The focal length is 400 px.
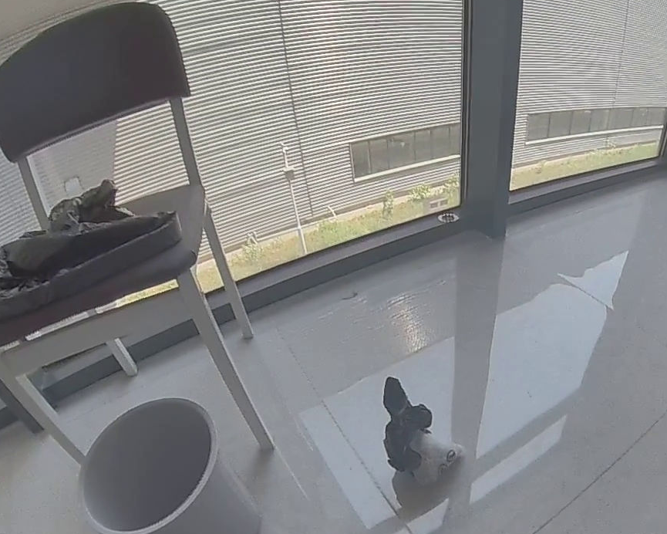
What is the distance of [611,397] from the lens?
26.83 inches

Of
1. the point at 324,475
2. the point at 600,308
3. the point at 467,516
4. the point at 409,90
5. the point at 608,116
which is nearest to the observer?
the point at 467,516

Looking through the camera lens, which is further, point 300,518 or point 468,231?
point 468,231

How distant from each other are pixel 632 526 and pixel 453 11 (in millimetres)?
1377

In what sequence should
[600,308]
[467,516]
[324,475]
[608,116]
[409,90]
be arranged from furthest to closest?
[608,116] > [409,90] > [600,308] > [324,475] > [467,516]

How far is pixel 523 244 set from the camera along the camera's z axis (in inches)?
49.52

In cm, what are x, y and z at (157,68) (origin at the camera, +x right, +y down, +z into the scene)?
(-34.0, -37.6, 72.9)

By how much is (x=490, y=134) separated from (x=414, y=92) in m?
0.27

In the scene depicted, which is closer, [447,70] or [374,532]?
[374,532]

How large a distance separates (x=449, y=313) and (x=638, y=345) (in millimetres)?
507

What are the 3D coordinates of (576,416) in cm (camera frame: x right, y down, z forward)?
(49.0, 29.6, 66.8)

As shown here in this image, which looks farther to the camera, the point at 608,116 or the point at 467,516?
the point at 608,116

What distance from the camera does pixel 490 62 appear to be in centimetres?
107.4

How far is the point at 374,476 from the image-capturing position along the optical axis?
0.67 metres

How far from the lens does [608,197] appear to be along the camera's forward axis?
1.51m

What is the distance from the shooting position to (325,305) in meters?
1.14

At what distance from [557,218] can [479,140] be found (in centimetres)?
47.9

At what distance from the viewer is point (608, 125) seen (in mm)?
1541

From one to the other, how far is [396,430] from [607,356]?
579mm

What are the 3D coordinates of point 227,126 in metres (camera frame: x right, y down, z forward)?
(-0.275, -0.356, 1.022)

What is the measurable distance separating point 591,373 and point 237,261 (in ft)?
3.26

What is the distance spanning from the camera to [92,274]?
19.88 inches

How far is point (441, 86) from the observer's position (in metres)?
1.18
